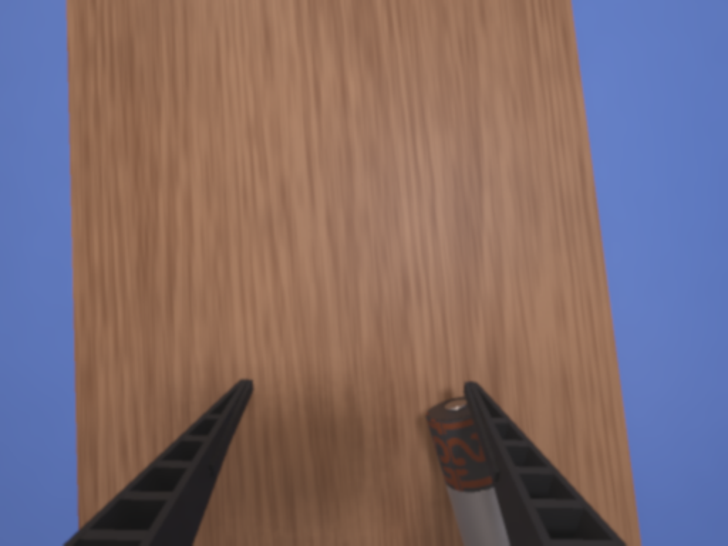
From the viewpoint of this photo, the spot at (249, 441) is 159mm away.
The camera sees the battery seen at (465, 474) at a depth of 131mm.
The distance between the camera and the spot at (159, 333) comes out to 164mm.
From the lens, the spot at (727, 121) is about 164mm away.
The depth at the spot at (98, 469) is 161mm.
